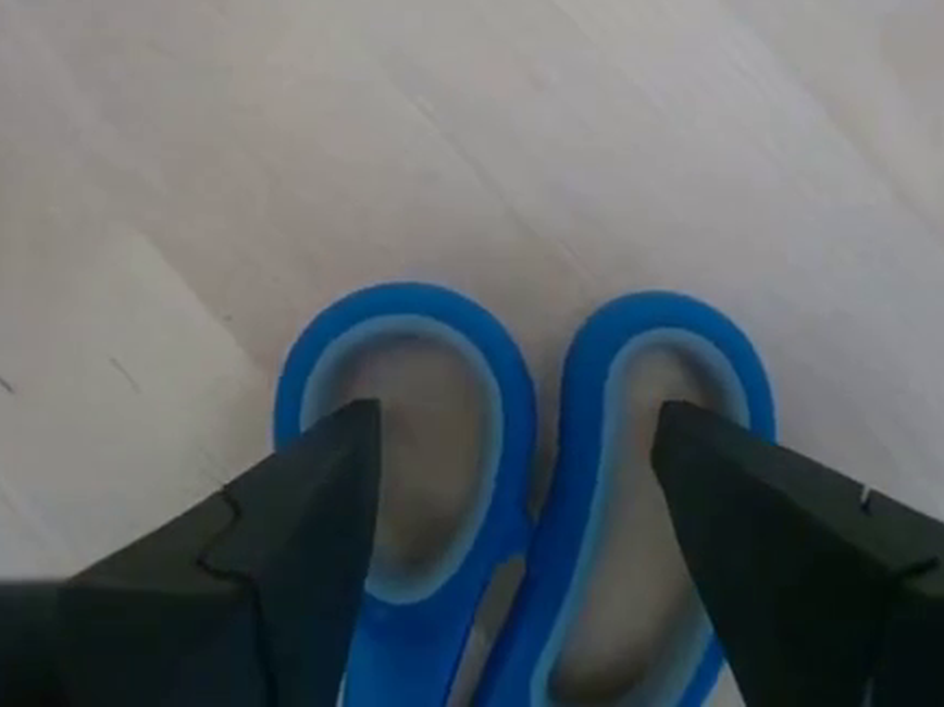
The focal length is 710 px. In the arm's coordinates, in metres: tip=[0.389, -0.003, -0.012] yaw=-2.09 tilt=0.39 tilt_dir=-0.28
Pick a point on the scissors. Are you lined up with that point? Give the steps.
Scissors: at (418, 610)
Going straight down, the gripper lands at: (540, 435)
Offset right in the image: about -0.017 m
Offset up in the image: about -0.024 m
Image right, in the arm's axes = (cos(yaw), sin(yaw)) = (cos(-2.09), sin(-2.09)) = (-0.496, -0.868)
Image up, in the arm's axes = (-sin(yaw), cos(yaw)) = (0.868, -0.496)
Move = offset right * image right + offset up * image up = -0.017 * (-0.496, -0.868) + (-0.024) * (0.868, -0.496) = (-0.012, 0.027) m
Target = tip + move = (0.389, -0.003) + (-0.012, 0.027) = (0.377, 0.024) m
Length of the move = sqrt((-0.012)^2 + 0.027^2) = 0.030 m
Lined up (within 0.02 m)? 0.030 >= 0.02, so no
